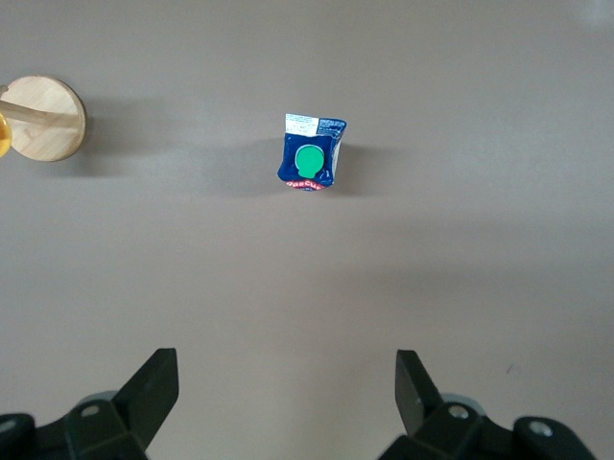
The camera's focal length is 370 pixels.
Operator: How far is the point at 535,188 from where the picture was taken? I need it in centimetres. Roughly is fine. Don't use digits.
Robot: sixty-one centimetres
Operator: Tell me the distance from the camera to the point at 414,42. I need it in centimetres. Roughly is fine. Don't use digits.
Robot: fifty-eight centimetres
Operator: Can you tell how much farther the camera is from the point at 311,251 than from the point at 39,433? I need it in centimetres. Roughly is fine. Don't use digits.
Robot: fifty-two centimetres
